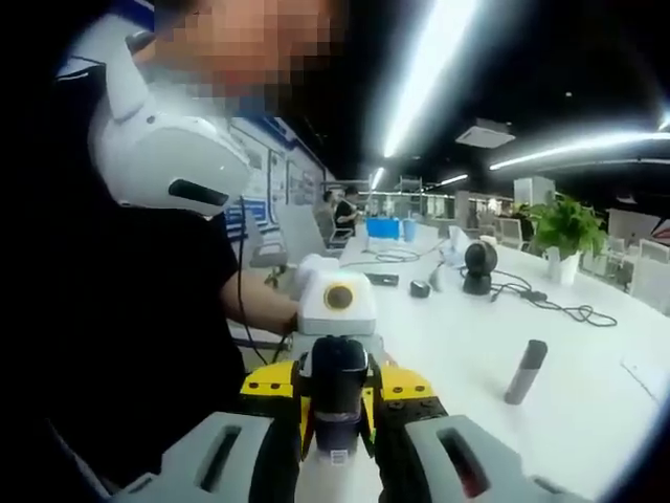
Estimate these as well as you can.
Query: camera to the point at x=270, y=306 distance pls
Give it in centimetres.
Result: Depth: 32.6 cm.
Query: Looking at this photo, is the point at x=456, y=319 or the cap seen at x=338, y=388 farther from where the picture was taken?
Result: My answer is the point at x=456, y=319.
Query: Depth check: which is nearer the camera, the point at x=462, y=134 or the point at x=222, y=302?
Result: The point at x=222, y=302 is nearer the lens.
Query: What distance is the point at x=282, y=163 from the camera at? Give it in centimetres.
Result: Depth: 293.4 cm.
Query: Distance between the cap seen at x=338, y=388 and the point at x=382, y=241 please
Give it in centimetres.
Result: I'd say 126.7 cm.
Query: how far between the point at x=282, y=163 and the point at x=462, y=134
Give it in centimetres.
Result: Best guess: 302.9 cm.
